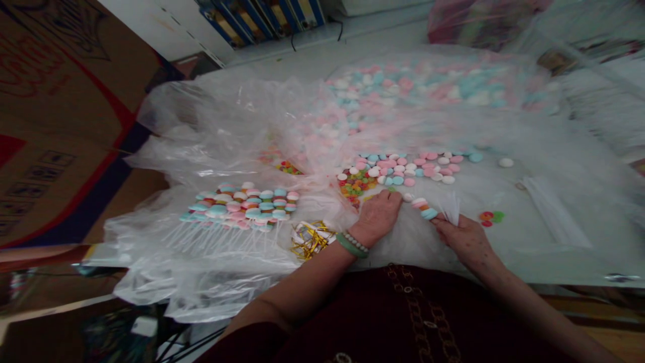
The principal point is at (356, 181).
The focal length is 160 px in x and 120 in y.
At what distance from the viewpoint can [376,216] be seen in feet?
1.00

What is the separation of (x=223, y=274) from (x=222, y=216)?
15.2 cm

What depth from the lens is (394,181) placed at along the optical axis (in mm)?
379

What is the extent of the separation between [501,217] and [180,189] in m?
0.72

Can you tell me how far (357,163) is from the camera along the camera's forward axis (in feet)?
1.25

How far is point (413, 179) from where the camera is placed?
1.228ft

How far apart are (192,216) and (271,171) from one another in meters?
0.21

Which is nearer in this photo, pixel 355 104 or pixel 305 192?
pixel 355 104

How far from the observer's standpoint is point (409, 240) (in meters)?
0.32

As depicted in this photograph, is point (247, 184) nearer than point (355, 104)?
No

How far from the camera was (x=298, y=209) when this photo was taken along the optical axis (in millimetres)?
400

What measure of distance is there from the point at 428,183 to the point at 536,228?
0.692ft

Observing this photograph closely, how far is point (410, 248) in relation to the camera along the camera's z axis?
0.31m

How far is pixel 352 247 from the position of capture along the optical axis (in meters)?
0.28

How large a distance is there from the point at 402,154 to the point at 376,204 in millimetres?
189

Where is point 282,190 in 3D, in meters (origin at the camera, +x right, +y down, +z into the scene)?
(-0.180, 0.030, 0.394)

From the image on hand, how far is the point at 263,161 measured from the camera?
46.9 centimetres

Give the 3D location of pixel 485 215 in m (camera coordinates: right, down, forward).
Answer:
(0.255, 0.088, 0.319)

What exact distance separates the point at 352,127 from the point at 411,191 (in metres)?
0.23

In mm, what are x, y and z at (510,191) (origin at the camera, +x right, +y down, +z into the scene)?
(312, 26, 327)
